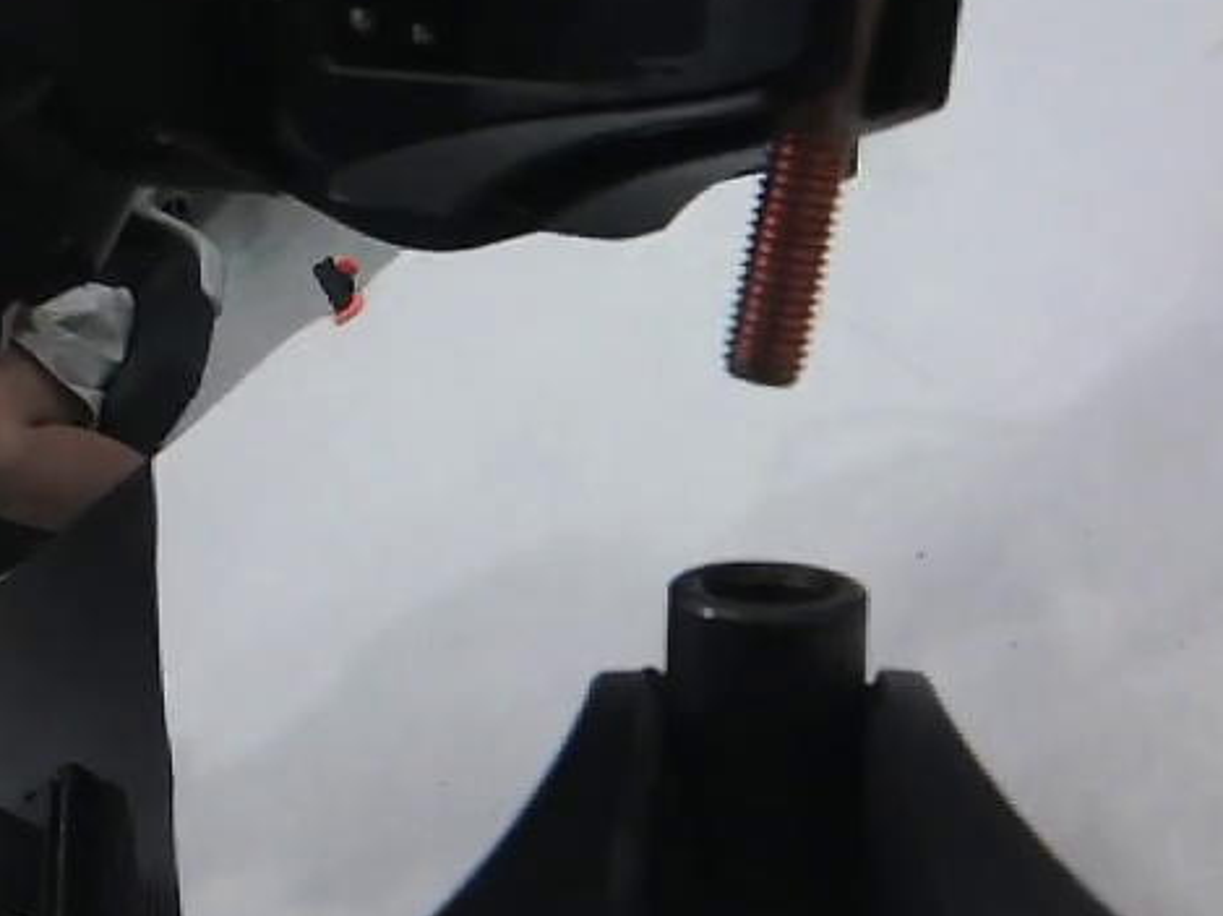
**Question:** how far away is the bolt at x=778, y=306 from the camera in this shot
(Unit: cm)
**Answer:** 12.8

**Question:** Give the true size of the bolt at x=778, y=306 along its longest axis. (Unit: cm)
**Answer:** 2.5

